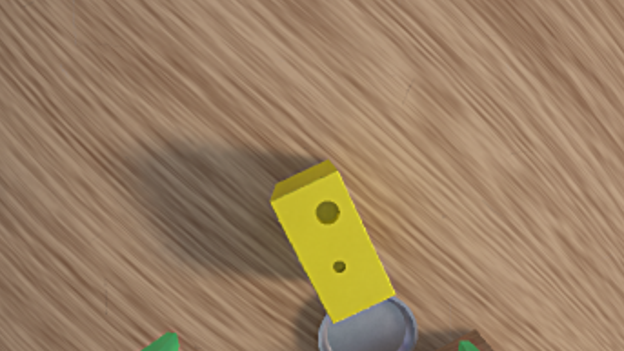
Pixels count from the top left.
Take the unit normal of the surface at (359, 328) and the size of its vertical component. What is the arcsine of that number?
roughly 90 deg
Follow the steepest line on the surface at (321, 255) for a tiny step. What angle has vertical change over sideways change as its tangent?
roughly 0 deg
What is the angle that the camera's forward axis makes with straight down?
roughly 7 deg
